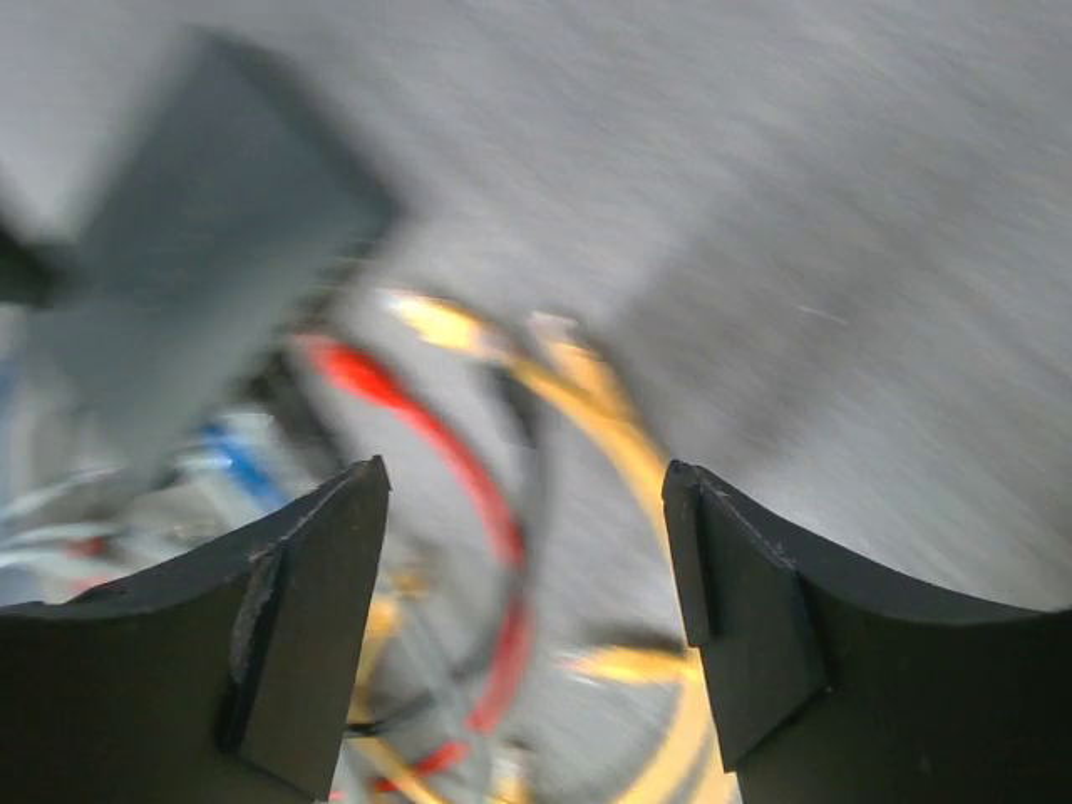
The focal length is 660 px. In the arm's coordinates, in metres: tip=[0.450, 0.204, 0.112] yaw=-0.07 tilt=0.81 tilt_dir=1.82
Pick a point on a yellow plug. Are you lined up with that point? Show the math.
Yellow plug: at (627, 665)
Going straight down, the gripper lands at: (610, 422)
Error right in the picture ≈ 0.009 m
Error up in the picture ≈ -0.094 m
Picture right, in the arm's axes = (cos(yaw), sin(yaw)) = (cos(-0.07), sin(-0.07)) = (0.998, -0.070)
Picture up, in the arm's axes = (-sin(yaw), cos(yaw)) = (0.070, 0.998)
Move = error right × picture right + error up × picture up = 0.009 × (0.998, -0.070) + (-0.094) × (0.070, 0.998) = (0.002, -0.094) m
Goal = tip + move = (0.450, 0.204) + (0.002, -0.094) = (0.452, 0.110) m
Length of the move = √(0.002² + (-0.094)²) = 0.094 m
Lined up (within 0.02 m)? 0.094 ≥ 0.02, so no
